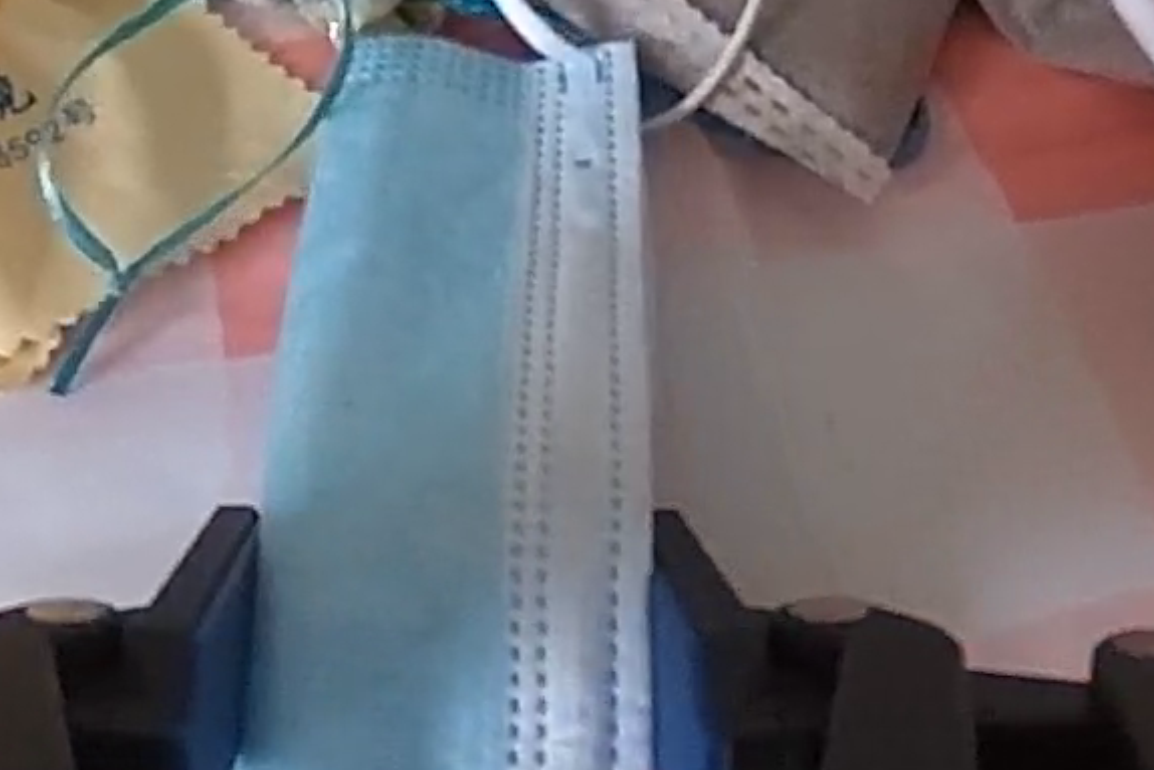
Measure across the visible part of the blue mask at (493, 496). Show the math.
Physical size ≈ 3.9 cm
Opposite edges: (258, 496), (652, 496)
Apparent size = 652 − 258 = 394 px
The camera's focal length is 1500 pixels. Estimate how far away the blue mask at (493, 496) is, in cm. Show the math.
Distance from the camera = focal length × physical size ÷ apparent size = 1500 × 3.9 ÷ 394 = 14.8 cm
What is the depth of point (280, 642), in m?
0.134
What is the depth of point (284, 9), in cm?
22.3
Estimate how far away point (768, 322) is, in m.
0.189
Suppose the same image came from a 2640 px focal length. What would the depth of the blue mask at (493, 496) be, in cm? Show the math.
Distance from the camera = focal length × physical size ÷ apparent size = 2640 × 3.9 ÷ 394 = 26.1 cm
